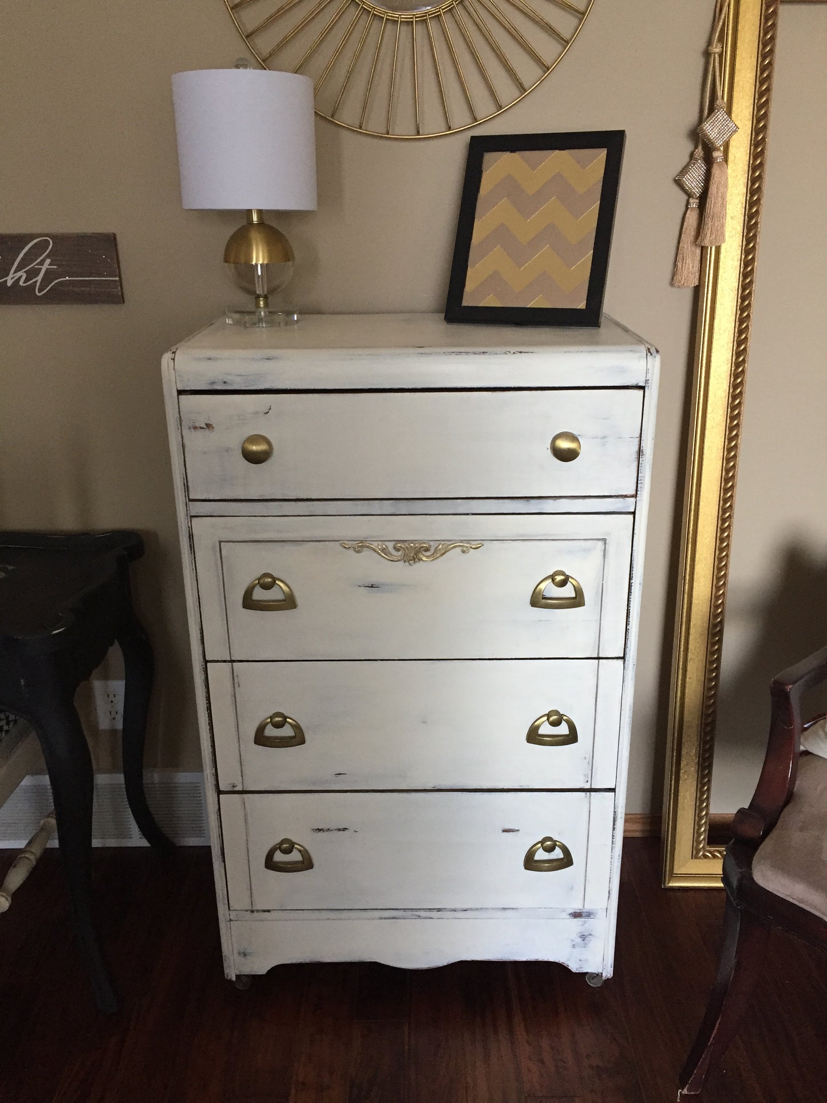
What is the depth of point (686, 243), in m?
1.67
